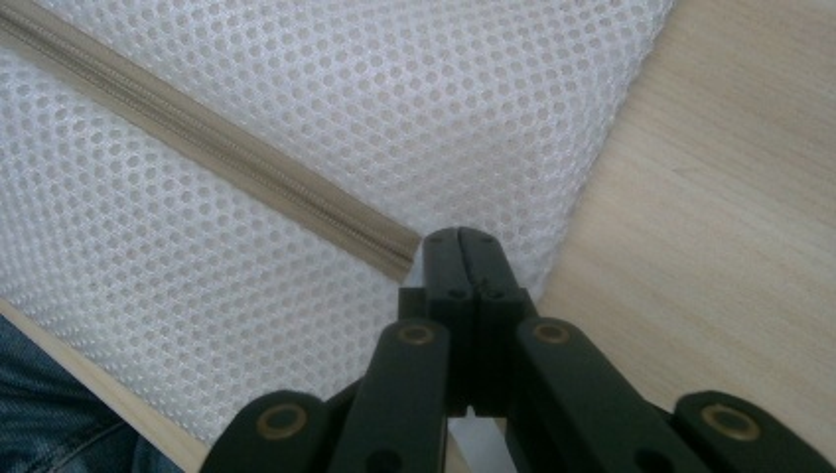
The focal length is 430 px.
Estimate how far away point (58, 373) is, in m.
0.223
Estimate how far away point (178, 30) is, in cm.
12.9
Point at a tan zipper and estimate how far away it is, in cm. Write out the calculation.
Location: (109, 77)
Edges: (192, 157), (217, 114)
Apparent size = √((217 − 192)² + (157 − 114)²) = 50 px
Actual size ≈ 1.5 cm
Depth = focal length × actual size ÷ apparent size = 430 × 1.5 ÷ 50 = 12.9 cm
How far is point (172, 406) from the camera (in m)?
0.129
